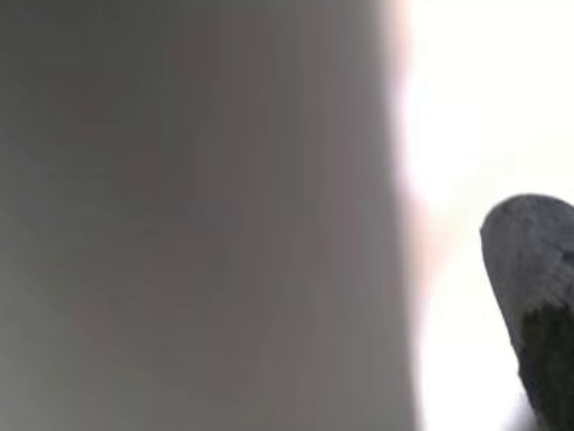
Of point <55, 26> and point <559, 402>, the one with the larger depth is point <559, 402>.
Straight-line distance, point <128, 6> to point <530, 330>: 6.0 centimeters.
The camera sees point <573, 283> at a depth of 7.3 centimeters.
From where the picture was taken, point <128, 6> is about 4.9 centimeters away.
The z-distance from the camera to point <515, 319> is 8.1 centimeters.
